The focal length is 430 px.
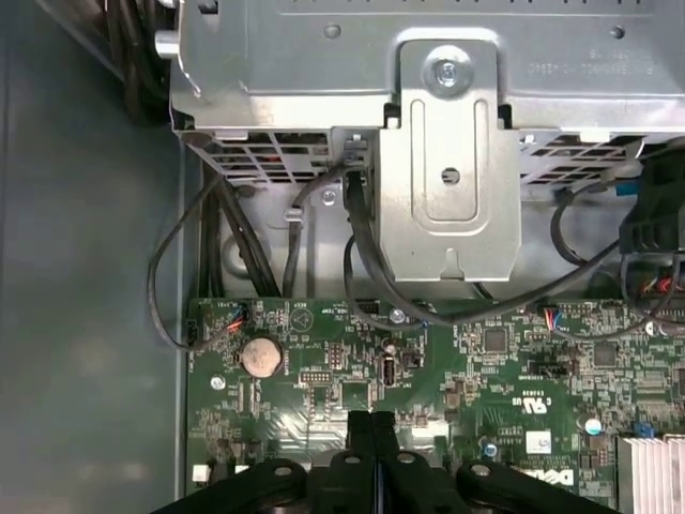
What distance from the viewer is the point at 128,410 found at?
0.166m

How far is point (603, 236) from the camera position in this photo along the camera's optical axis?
0.240 meters

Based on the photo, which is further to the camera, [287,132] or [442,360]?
[442,360]

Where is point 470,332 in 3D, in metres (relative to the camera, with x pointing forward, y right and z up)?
(0.224, 0.069, -0.037)

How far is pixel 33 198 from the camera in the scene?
0.109 m

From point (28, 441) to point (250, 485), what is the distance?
0.059m

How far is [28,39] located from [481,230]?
0.141m

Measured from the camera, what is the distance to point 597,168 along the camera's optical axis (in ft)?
0.654

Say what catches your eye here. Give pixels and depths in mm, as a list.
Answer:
- round silvery battery (259, 357): 217 mm
- green motherboard (482, 359): 223 mm

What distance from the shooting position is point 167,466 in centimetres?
20.5

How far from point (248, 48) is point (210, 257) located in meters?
0.124

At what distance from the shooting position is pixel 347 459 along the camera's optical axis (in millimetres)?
110

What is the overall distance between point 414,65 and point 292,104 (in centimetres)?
4.4

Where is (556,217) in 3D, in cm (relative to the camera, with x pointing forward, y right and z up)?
(21.5, 11.0, 2.2)

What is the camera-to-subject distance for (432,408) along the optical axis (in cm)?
22.2

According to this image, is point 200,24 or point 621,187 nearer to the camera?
point 200,24

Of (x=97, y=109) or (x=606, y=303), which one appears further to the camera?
(x=606, y=303)

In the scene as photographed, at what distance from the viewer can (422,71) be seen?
0.146m
